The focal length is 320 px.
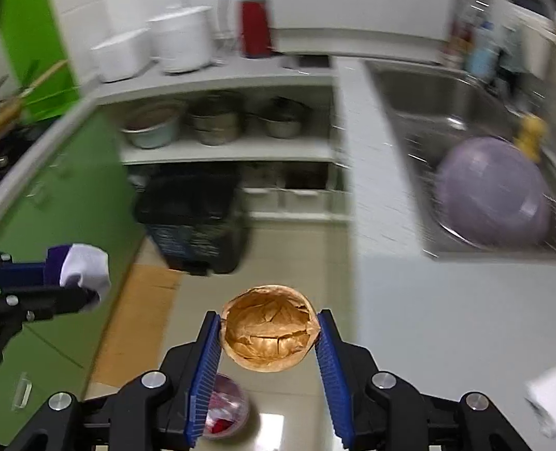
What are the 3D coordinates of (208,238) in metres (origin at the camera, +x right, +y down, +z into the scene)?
(-0.268, 0.050, 1.203)

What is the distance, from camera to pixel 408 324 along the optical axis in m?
0.308

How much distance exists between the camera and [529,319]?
0.946ft

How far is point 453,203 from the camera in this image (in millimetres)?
451

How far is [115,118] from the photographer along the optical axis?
1.234 m

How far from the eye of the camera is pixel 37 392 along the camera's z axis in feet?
2.339

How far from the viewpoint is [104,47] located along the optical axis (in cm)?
99.9

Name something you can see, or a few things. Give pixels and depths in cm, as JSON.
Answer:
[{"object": "empty brown walnut half-shell", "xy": [269, 328], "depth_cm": 11.6}, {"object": "black trash bin", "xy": [190, 222], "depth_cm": 112.4}, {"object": "purple pouch", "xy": [82, 264], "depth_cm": 16.2}, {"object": "small round bin", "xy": [223, 407], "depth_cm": 93.9}, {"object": "grey counter", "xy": [472, 321], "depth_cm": 30.0}]

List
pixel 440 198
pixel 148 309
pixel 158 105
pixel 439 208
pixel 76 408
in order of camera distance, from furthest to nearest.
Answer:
1. pixel 158 105
2. pixel 148 309
3. pixel 440 198
4. pixel 439 208
5. pixel 76 408

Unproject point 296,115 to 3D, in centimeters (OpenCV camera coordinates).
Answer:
(8.0, -46.0, 128.1)

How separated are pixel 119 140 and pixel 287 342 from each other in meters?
1.437

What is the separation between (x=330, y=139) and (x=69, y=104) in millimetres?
1118

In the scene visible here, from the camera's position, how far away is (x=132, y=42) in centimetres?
102.7

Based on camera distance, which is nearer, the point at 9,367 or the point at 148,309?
the point at 9,367

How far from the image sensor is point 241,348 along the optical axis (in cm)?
11.1

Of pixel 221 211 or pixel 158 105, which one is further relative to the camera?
pixel 158 105

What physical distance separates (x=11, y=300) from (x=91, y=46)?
139.2 centimetres

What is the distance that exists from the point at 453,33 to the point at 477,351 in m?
0.990
